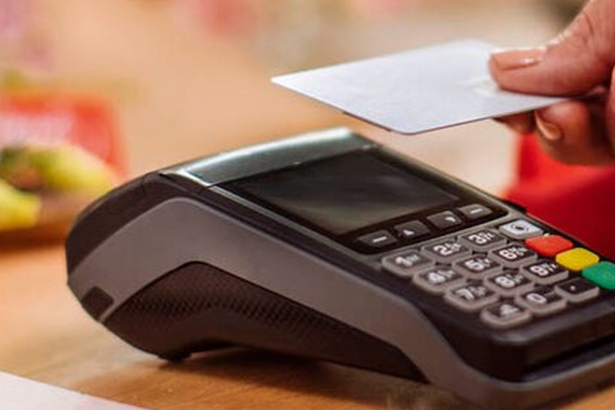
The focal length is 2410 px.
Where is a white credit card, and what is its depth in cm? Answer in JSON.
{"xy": [416, 89], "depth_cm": 67.1}
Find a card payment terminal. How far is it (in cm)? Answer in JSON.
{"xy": [359, 273], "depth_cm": 60.7}
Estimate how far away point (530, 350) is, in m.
0.586
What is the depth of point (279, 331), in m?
0.625
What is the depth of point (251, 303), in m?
0.627
